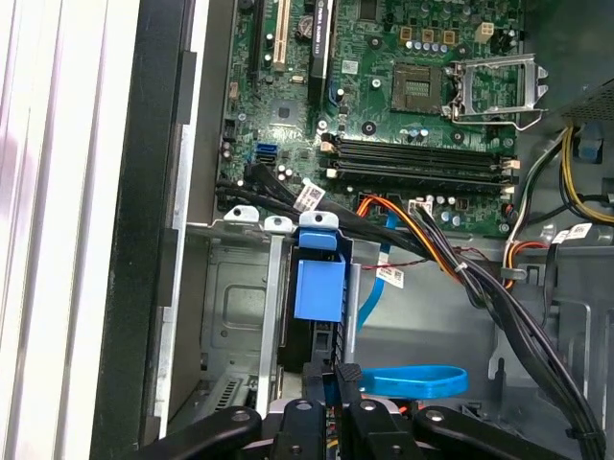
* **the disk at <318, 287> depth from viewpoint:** 167 millimeters.
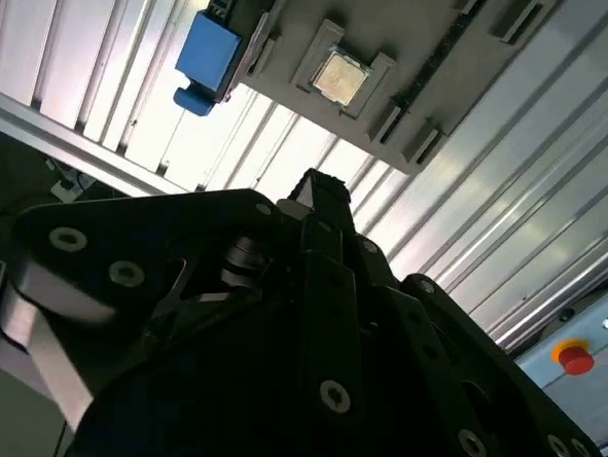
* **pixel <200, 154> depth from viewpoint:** 369 millimeters.
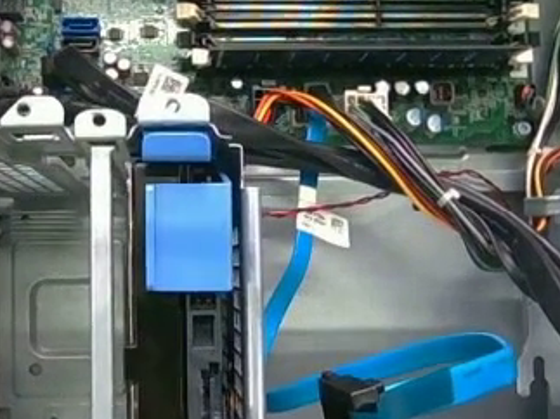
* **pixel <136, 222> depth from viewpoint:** 165 millimeters.
